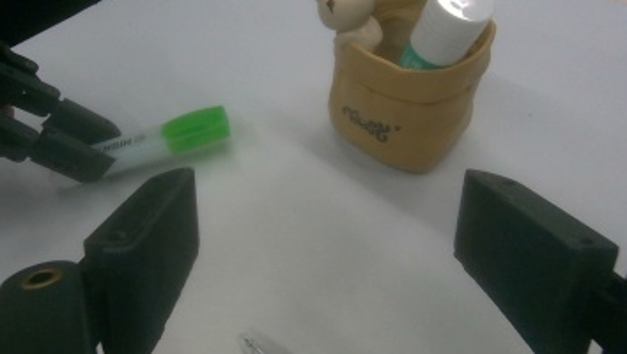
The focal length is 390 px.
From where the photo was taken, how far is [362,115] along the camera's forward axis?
215 millimetres

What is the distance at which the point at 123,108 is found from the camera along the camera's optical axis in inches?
11.92

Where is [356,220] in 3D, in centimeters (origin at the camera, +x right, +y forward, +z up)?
(2.4, 22.0, -2.4)

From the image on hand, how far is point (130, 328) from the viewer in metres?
0.067

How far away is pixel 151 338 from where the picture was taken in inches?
2.76

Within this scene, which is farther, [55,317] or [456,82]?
[456,82]

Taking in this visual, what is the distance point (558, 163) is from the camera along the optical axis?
22.9cm

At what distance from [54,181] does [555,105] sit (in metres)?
0.344

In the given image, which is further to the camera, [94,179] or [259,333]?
[94,179]

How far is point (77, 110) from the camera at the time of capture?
0.785 ft

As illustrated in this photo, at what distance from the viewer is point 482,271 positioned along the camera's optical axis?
9.2 cm

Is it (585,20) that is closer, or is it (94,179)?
(94,179)

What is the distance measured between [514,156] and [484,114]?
1.48 inches

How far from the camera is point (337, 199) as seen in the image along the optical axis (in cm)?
23.0

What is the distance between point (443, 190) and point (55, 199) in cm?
25.2

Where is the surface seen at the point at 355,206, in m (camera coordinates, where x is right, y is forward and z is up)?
(0.024, 0.226, -0.017)

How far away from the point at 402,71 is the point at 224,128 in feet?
0.400

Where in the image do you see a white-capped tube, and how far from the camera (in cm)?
(448, 23), 15.4 cm
